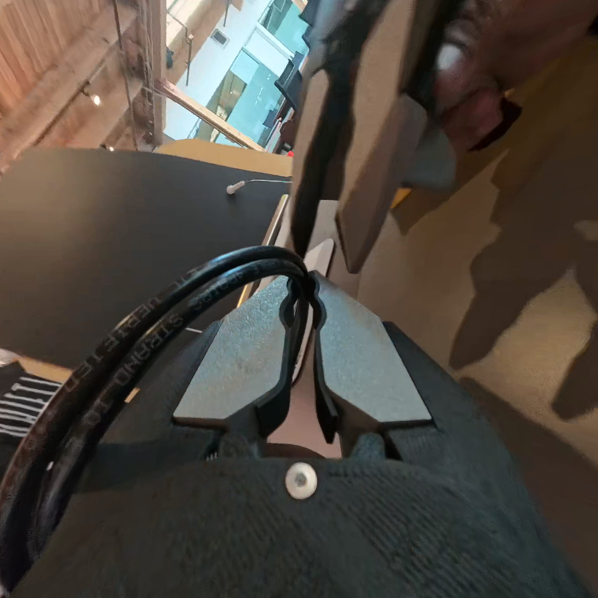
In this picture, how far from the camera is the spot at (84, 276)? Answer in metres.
0.287 metres
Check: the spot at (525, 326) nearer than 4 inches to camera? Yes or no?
No
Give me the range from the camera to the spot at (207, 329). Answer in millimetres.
92 millimetres
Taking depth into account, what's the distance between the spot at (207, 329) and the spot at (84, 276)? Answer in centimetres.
28.1 centimetres
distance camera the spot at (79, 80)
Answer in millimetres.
3465 millimetres
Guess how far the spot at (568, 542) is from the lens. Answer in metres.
0.095 metres
